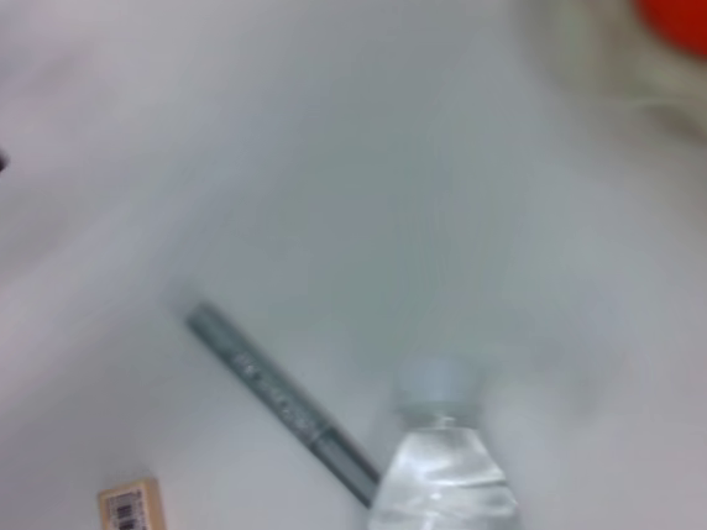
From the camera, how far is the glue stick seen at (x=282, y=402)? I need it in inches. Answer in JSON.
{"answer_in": 12.4}

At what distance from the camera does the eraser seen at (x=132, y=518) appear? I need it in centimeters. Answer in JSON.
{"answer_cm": 30.6}

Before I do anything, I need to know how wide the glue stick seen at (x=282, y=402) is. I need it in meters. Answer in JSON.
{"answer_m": 0.015}

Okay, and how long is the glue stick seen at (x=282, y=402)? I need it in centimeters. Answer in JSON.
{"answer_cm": 11.5}

